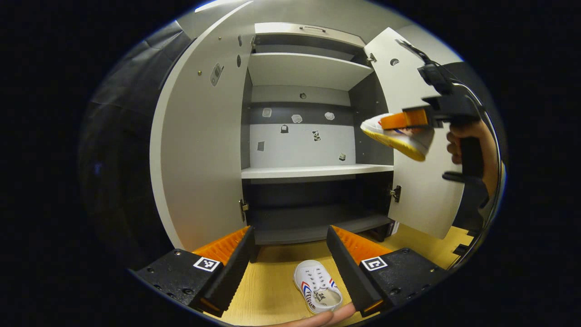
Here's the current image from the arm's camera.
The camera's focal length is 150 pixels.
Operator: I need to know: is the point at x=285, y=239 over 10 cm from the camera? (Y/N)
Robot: Y
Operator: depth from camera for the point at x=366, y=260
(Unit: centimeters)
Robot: 6.4 cm, roughly.
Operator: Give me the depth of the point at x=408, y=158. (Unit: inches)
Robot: Roughly 12.1 in from the viewpoint.
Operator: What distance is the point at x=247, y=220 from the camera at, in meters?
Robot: The camera is 0.438 m from the point at x=247, y=220.
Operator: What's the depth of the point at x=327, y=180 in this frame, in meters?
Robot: That's 0.609 m.
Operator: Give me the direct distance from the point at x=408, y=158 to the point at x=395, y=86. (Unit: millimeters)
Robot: Straight line: 268 mm.
